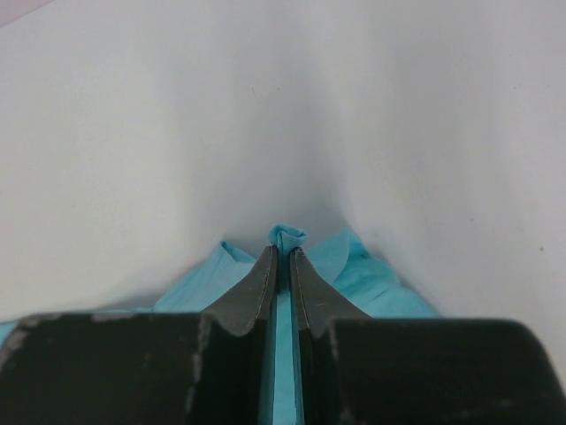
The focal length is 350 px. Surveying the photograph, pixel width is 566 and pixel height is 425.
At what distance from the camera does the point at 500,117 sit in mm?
221

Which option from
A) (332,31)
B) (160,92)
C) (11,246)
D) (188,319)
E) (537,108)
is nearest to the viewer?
(188,319)

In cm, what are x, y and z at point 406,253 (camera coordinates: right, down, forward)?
(8.4, 2.7, 23.6)

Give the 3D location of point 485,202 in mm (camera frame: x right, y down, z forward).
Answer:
(133, -8, 224)

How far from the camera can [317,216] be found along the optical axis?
25.1cm

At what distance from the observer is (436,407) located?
0.03 meters

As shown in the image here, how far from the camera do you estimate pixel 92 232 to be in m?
0.31

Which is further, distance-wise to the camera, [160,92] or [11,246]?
[11,246]

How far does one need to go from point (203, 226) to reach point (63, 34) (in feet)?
0.74

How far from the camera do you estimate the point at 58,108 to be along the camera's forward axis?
1.035 feet

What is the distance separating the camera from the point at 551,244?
8.45 inches

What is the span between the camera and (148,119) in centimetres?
28.9

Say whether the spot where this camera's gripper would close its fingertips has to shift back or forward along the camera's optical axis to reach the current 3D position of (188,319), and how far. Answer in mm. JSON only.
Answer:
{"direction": "back", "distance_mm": 117}

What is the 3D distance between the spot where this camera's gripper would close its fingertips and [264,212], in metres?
0.12

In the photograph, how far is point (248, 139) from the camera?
0.26 m

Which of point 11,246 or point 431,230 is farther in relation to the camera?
point 11,246

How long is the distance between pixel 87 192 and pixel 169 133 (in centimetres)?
9.9

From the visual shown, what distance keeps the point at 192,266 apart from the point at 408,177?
0.18 metres

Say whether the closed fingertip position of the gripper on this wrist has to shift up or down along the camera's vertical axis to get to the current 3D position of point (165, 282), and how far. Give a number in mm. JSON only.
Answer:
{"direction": "down", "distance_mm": 40}

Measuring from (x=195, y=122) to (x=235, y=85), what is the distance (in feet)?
0.15

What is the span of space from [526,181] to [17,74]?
44.6cm

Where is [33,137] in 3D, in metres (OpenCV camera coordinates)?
(-0.243, -0.074, 0.324)

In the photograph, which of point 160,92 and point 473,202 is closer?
point 473,202

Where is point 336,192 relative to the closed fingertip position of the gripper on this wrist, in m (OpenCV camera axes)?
(0.038, -0.033, 0.098)

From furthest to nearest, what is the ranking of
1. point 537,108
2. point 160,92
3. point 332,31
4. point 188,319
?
point 160,92 → point 332,31 → point 537,108 → point 188,319

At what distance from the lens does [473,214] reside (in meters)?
0.23

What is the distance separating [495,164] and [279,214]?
0.497 ft
